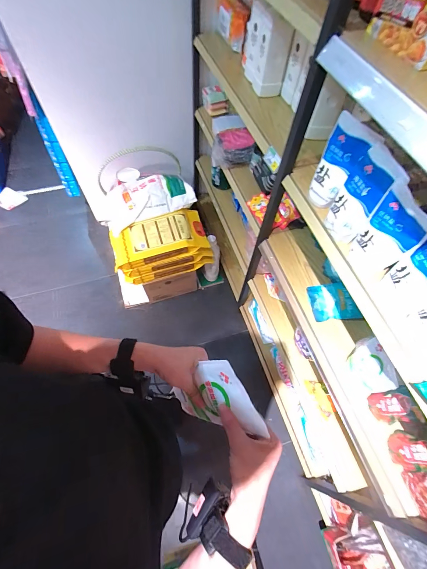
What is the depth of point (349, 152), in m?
0.605
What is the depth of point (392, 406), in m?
0.668
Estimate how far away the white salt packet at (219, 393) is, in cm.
45.3
